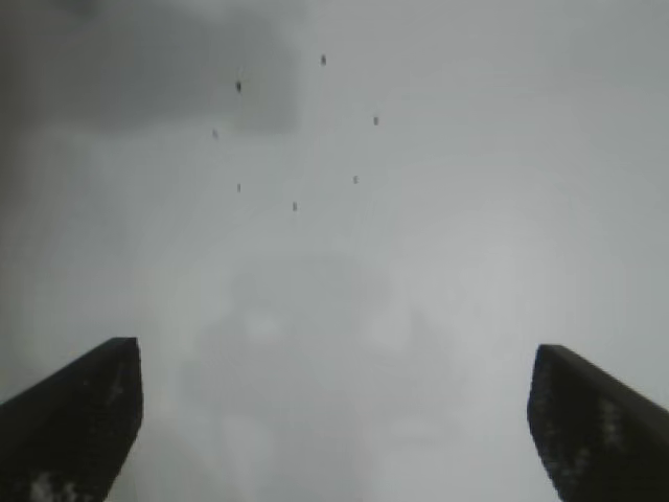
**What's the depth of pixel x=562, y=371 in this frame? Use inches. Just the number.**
4.2

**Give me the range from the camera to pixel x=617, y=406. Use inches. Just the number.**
3.6

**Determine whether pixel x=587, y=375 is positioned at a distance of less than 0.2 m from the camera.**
yes

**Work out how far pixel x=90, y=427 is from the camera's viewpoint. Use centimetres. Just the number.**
9.8

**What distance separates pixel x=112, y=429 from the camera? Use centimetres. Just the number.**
10.6

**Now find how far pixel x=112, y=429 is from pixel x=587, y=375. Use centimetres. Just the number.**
9.2

